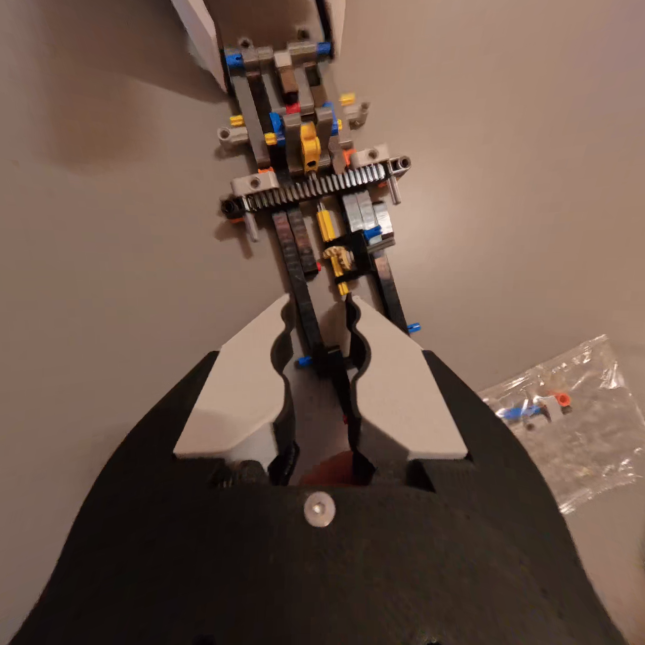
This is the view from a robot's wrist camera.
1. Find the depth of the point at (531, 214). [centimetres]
Roughly 17.1 cm.
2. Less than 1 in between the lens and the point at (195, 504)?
No.
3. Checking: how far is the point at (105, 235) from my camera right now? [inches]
Depth: 5.7 in.
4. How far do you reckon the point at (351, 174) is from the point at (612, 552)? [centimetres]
My estimate is 28.2 cm.
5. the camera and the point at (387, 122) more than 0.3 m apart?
No.
